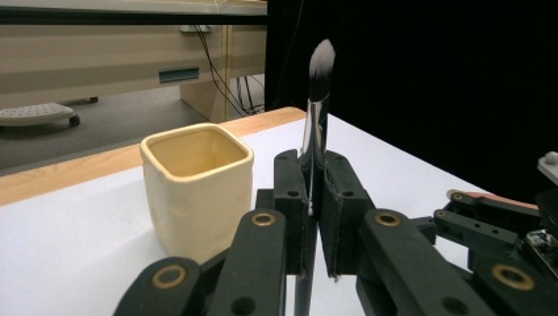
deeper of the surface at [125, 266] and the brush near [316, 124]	The surface at [125, 266]
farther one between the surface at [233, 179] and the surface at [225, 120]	The surface at [225, 120]
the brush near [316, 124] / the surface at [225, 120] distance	1.765 m
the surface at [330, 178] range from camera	0.090 m
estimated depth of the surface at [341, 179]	0.087 m
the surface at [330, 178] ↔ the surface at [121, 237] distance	0.282 m
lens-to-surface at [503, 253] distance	0.173 m
